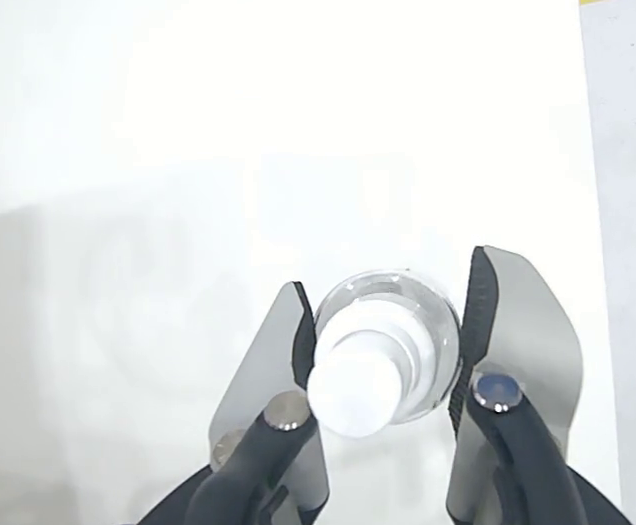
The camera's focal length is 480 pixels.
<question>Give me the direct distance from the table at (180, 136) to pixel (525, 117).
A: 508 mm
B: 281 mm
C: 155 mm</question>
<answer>C</answer>
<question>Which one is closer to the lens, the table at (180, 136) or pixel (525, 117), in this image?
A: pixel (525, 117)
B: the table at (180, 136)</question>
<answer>A</answer>
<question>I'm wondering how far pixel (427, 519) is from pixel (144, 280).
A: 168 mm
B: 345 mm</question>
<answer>A</answer>
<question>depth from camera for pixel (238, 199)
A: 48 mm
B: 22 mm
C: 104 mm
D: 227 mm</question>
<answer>D</answer>
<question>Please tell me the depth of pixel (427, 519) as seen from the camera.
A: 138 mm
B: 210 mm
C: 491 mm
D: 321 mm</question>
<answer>B</answer>
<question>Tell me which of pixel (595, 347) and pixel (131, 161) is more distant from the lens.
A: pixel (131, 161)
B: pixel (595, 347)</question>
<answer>A</answer>
